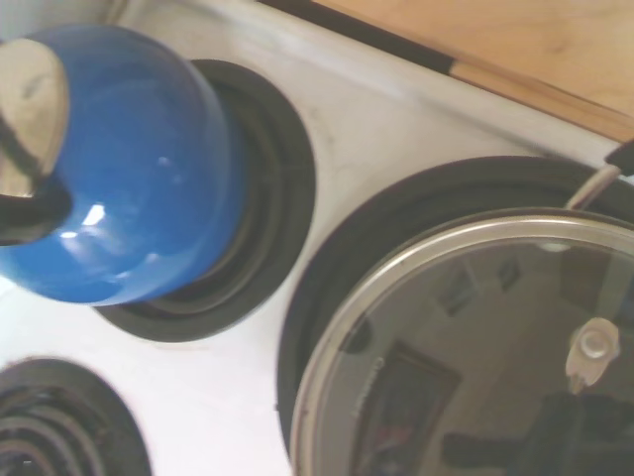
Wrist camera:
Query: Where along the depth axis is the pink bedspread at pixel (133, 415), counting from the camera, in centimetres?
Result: not in the image
